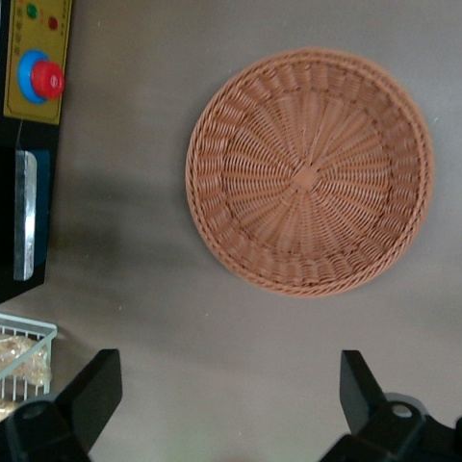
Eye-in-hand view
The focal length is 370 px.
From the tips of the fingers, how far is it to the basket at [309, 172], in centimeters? The fingertips are 35.6 centimeters from the basket at [309, 172].
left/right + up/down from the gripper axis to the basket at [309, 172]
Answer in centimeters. In the end effector's frame, pointing the fingers straight at the basket at [309, 172] calls for a shift of 7.6 centimeters right and 7.9 centimeters up.
